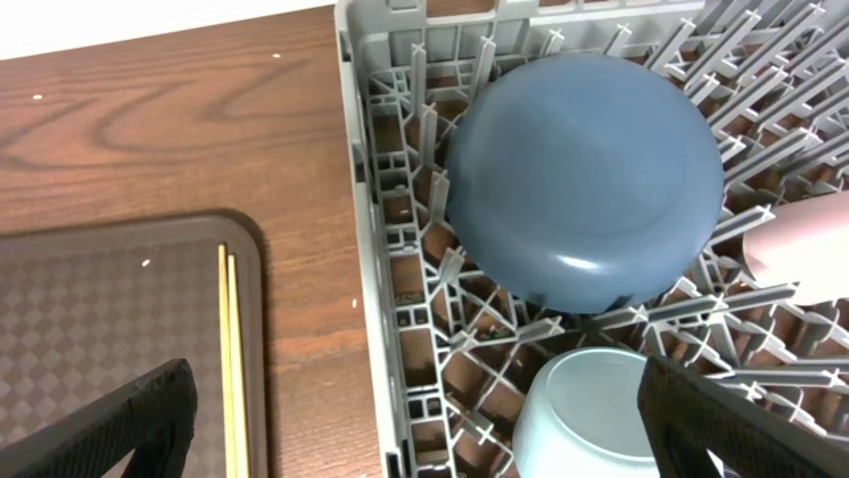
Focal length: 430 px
- gripper to the dishwasher rack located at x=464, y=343: go left or go right?
- right
- gripper to the dark blue bowl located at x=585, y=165: go left or go right?
- right
- gripper to the large dark brown serving tray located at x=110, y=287: go left or go right?
- left
- What distance along the pointing axis separates the jaws from the large dark brown serving tray?
- 228 millimetres
- The dishwasher rack: how far in front of the fingers, along the direction the hand points?
- 193 millimetres
- Report the distance the dark blue bowl lies ahead of the fingertips along the gripper's heading.
- 204 millimetres
